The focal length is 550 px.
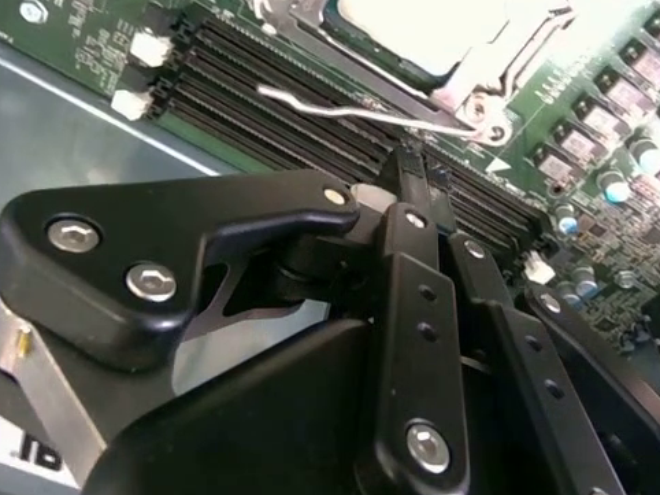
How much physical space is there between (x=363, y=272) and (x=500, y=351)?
34 millimetres

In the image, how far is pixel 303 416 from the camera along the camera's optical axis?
0.227ft

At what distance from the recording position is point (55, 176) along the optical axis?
16.0cm

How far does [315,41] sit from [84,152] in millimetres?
79

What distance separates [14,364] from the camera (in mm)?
78

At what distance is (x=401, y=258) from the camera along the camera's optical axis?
98mm

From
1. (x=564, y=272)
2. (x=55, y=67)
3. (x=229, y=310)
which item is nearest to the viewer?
(x=229, y=310)

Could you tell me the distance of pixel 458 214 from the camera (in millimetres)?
197

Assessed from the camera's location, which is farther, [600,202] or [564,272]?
[564,272]

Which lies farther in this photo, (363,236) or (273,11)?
(273,11)

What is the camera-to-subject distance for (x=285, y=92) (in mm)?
175

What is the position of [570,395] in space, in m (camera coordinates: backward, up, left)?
(-0.082, -0.023, -0.037)

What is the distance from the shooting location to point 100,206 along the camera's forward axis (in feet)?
0.269

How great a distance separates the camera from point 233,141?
0.191 metres

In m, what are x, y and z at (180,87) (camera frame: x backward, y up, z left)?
(-0.178, 0.052, 0.049)

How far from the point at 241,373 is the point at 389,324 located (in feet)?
0.074

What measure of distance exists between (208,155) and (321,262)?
4.05 inches
